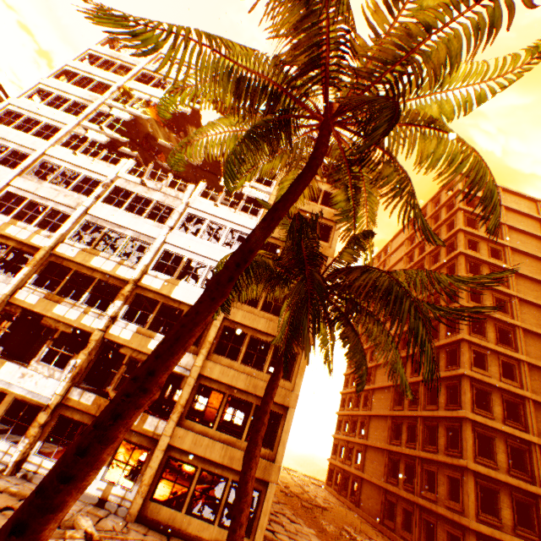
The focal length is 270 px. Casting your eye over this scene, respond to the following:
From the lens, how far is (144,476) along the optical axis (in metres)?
10.9

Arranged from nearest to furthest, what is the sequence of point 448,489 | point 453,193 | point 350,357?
point 350,357, point 448,489, point 453,193

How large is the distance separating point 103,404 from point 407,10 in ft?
51.9

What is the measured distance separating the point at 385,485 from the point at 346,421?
45.2 feet

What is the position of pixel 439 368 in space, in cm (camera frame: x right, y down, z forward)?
(1498, 875, 2403)

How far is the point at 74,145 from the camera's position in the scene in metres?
21.1

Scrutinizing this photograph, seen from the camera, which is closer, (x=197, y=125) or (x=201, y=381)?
(x=201, y=381)

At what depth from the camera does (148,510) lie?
34.7 ft

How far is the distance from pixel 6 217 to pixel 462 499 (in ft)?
108

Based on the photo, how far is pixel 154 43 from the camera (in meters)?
3.36

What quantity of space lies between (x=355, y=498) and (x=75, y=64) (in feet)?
160

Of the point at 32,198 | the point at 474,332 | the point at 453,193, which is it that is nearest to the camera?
the point at 32,198

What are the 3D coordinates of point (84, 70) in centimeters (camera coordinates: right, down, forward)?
(-1515, -1625, 2198)

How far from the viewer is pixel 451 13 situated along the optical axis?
11.3 feet

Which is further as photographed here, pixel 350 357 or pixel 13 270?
pixel 13 270

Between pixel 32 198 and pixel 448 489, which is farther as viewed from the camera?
pixel 448 489

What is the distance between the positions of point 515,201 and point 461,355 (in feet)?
73.7

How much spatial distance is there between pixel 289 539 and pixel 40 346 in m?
18.0

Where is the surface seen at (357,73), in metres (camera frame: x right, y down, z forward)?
(1.44, -3.24, 4.45)

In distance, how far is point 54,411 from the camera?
1157 centimetres

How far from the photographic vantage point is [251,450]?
4172mm

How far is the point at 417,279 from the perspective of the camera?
203 inches

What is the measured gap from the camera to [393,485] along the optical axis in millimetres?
24375
